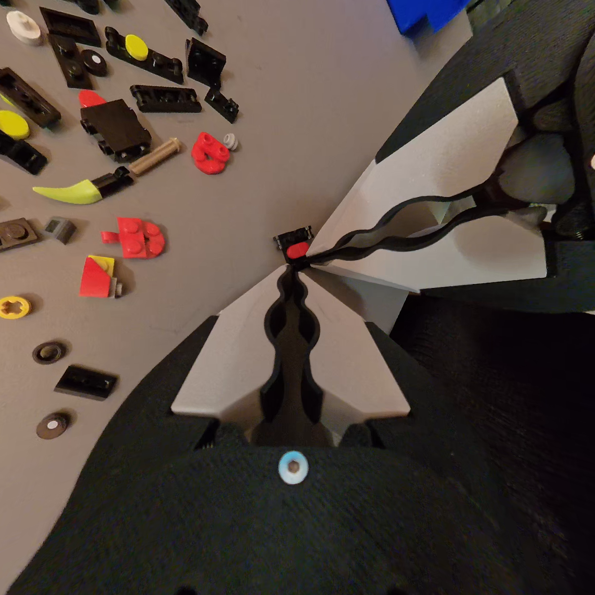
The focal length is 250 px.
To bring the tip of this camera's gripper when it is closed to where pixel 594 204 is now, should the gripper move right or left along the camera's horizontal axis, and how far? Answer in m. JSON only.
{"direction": "right", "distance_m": 0.082}

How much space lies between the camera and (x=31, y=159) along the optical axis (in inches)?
3.44

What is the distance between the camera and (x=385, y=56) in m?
0.228

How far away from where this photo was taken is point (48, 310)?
0.090 meters

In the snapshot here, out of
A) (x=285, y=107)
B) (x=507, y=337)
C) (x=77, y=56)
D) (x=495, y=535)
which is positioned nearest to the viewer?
(x=495, y=535)

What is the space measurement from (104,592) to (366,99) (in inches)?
11.13

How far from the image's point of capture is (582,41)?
0.060m

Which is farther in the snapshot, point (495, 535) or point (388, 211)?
point (388, 211)

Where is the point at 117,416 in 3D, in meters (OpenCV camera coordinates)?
(-0.045, 0.030, 0.063)

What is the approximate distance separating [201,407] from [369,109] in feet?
0.827

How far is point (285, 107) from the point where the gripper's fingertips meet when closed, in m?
0.106

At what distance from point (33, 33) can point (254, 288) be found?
0.118 meters

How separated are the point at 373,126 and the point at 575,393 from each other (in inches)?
9.28

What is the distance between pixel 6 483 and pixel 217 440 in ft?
0.278

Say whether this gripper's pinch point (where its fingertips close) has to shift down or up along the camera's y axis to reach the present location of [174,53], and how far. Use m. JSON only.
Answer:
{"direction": "up", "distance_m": 0.102}

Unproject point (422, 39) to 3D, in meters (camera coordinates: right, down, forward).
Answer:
(0.136, -0.281, 0.272)

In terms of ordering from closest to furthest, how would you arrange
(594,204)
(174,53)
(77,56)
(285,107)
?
(594,204), (77,56), (174,53), (285,107)

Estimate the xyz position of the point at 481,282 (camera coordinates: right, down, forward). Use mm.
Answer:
(70, -6, 95)

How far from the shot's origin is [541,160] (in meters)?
0.084

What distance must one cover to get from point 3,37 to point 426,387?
180 millimetres

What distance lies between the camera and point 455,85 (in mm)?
76

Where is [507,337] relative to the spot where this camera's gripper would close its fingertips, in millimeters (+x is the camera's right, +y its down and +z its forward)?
(158, 44, 36)

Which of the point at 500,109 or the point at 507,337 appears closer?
the point at 500,109

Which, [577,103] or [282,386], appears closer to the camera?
[577,103]

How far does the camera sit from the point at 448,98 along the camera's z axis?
0.078 m

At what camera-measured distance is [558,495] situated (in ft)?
0.426

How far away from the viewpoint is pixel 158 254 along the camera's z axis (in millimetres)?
109
